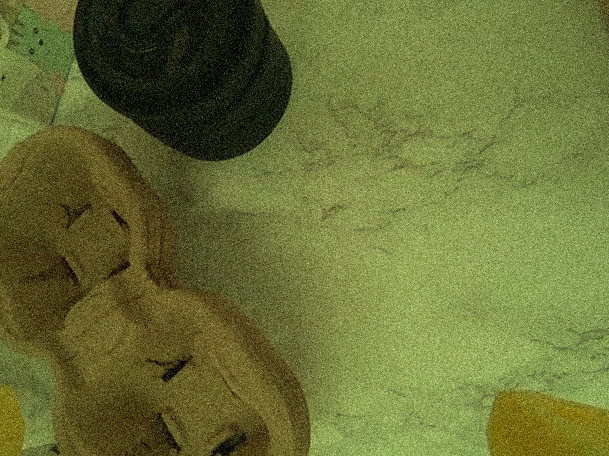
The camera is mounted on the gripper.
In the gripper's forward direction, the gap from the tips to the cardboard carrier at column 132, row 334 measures 10.6 cm.
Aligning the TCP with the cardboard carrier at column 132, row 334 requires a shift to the left.
